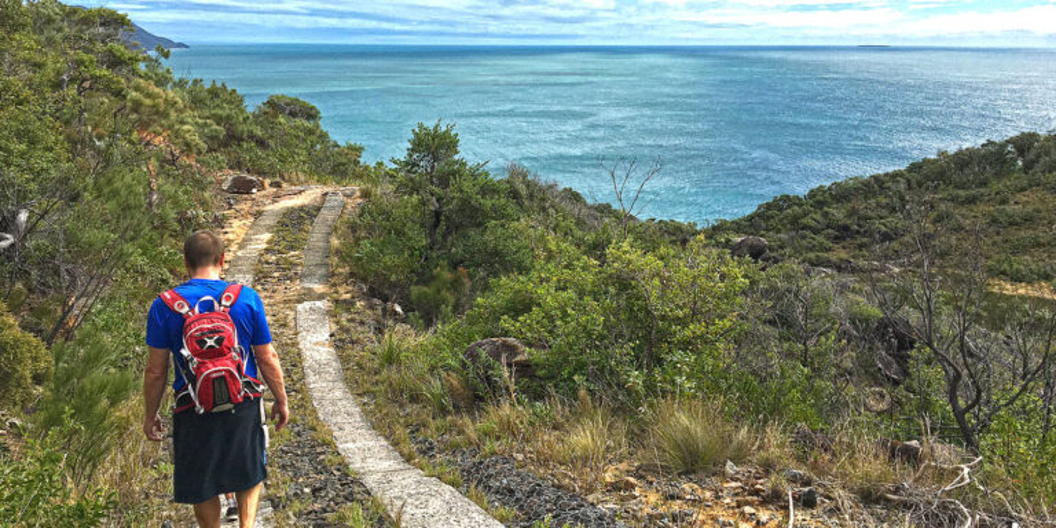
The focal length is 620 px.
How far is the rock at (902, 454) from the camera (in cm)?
453.9
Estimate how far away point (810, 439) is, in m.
4.777
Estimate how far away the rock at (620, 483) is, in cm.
439.8
